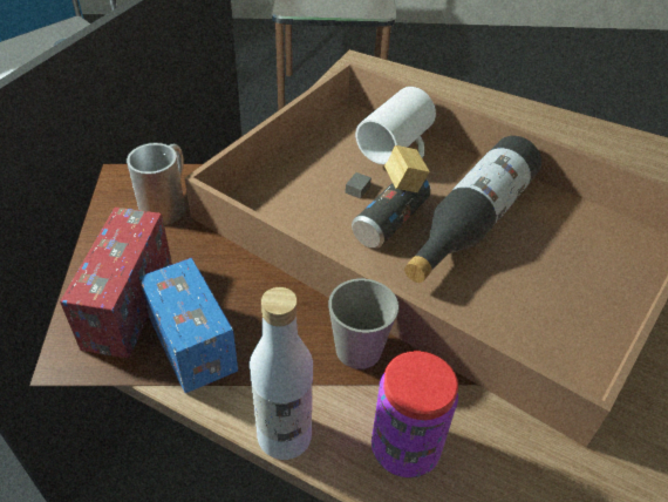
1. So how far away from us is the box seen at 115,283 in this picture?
0.740 m
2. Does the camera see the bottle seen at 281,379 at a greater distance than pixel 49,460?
no
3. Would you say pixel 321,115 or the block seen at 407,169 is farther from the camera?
pixel 321,115
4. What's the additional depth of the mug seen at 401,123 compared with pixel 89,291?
0.255 m
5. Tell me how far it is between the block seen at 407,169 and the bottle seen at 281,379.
0.410 m
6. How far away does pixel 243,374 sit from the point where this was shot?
0.771 m
